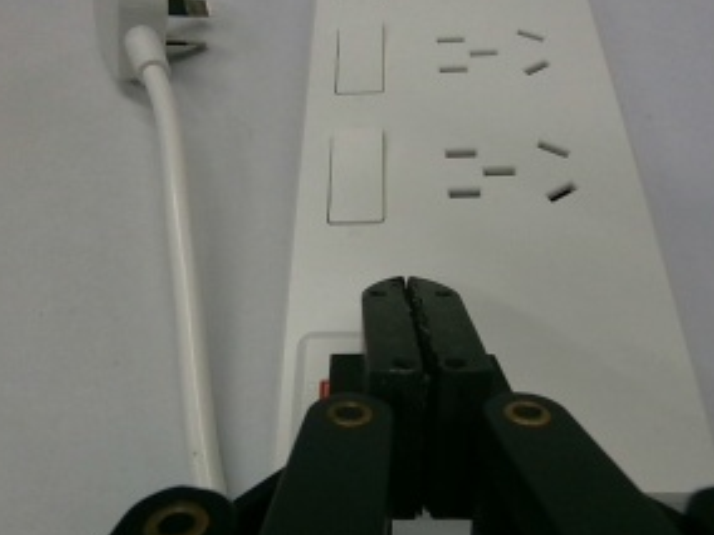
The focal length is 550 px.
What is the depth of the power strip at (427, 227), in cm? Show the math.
Actual size ≈ 8.3 cm
Endpoints: (298, 216), (656, 248)
Size in pixels = √((656 - 298)² + (248 - 216)²) = 359 px
Depth = focal length · actual size / size in pixels = 550 · 8.3 / 359 = 12.7 cm
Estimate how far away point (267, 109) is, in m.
0.186
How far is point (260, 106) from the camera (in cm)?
18.7
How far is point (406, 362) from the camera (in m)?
0.076
